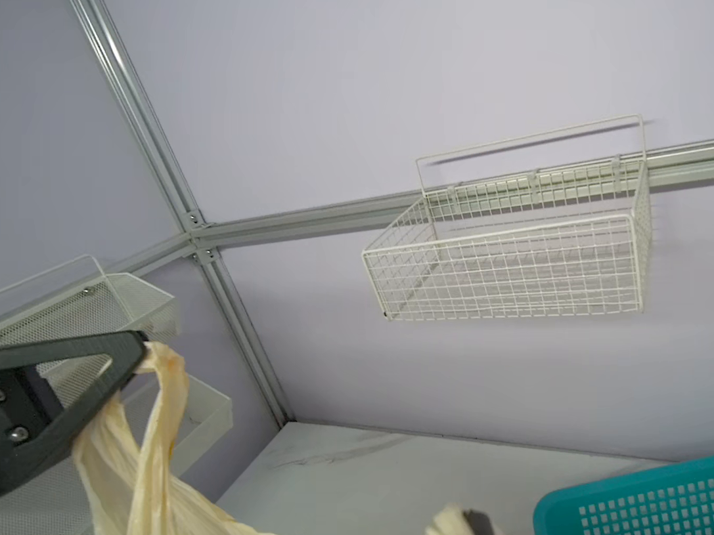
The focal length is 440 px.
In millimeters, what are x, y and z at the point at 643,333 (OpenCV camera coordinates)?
(358, 77, 488)

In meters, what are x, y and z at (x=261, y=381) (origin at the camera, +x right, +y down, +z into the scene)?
(-0.181, 0.219, 0.962)

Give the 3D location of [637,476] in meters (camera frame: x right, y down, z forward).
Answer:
(0.298, 0.211, 0.411)

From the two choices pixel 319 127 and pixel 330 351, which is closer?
pixel 319 127

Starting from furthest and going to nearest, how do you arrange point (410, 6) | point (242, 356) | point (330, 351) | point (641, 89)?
point (242, 356) > point (330, 351) > point (410, 6) > point (641, 89)

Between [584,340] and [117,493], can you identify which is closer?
[117,493]

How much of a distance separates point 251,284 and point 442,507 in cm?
50.3

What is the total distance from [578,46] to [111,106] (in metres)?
0.71

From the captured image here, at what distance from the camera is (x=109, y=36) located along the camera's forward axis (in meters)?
0.79

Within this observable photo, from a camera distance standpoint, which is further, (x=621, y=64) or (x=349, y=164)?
(x=349, y=164)

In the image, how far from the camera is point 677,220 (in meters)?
0.42

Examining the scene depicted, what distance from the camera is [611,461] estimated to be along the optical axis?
554mm

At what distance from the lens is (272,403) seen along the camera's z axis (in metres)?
0.97

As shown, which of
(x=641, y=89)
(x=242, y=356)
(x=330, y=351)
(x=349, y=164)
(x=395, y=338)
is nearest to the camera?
(x=641, y=89)

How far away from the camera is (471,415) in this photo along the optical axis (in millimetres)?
707

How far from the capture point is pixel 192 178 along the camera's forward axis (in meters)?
0.84

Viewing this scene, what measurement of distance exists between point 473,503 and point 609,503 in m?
0.22

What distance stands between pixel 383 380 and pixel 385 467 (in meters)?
0.14

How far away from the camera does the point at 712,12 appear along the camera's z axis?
336 millimetres

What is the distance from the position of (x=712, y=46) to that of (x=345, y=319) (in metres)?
0.61

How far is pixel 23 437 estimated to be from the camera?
0.26 metres

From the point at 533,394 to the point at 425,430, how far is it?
0.769ft

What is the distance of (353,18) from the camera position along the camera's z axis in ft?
1.78
